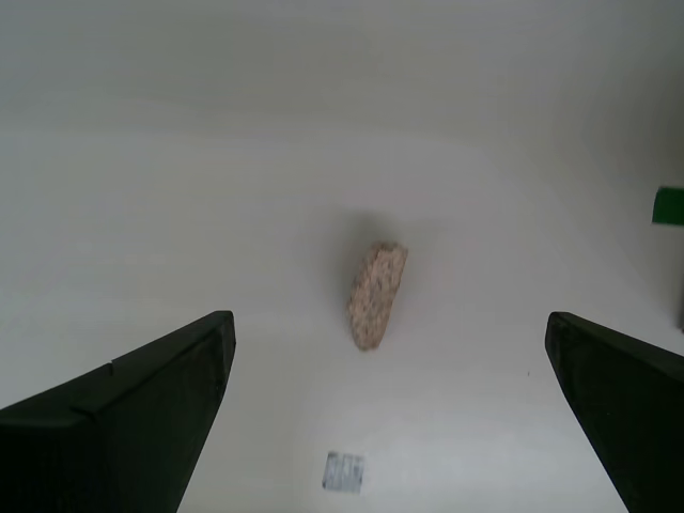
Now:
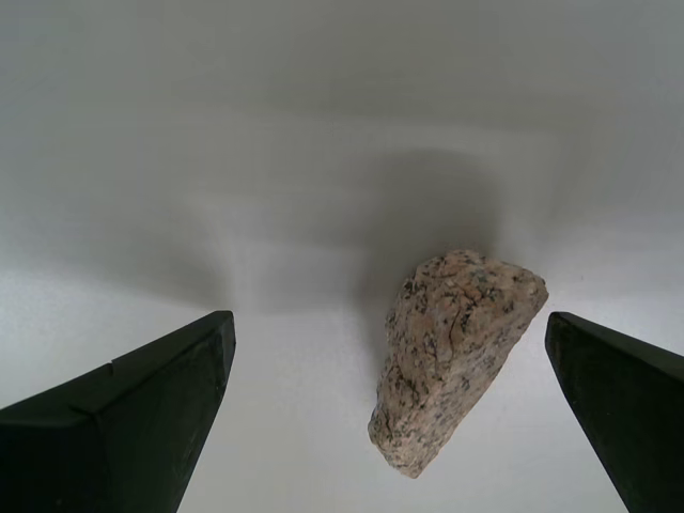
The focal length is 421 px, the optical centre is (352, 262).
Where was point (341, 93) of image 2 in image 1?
[332, 187]
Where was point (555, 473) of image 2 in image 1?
[442, 370]
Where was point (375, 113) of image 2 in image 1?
[346, 195]
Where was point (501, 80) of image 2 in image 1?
[393, 183]
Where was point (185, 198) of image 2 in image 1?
[268, 227]
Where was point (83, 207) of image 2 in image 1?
[225, 231]
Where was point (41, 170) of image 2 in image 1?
[211, 216]
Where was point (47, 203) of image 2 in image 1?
[211, 229]
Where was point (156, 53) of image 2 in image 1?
[264, 173]
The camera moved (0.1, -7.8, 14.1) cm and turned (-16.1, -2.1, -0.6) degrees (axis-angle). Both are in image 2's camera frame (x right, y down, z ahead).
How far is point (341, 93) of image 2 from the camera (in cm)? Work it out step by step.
Same point in image 1: (332, 187)
Lens distortion: small
With the camera's turn undone = (332, 187) rotated by (16.1, 2.1, 0.6) degrees = (348, 55)
Disparity in y = 55 - 93 = -38 px
Pixels from centre = 55 - 262 = -207 px
Depth = (focal length · move down - pixels from centre · move ahead) / disparity = (421 · (-7.8) - (-207) · 14.1) / (-38) = (-3283.8 - (-2918.7)) / (-38) = -365.1 / (-38) = 9.6 cm
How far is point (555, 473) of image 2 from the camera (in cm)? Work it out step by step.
Same point in image 1: (442, 370)
Lens distortion: small
With the camera's turn undone = (442, 370) rotated by (16.1, 2.1, 0.6) degrees = (455, 251)
Disparity in y = 251 - 473 = -222 px
Pixels from centre = 251 - 262 = -11 px
Depth = (focal length · move down - pixels from centre · move ahead) / disparity = (421 · (-7.8) - (-11) · 14.1) / (-222) = (-3283.8 - (-155.1)) / (-222) = -3128.7 / (-222) = 14.1 cm
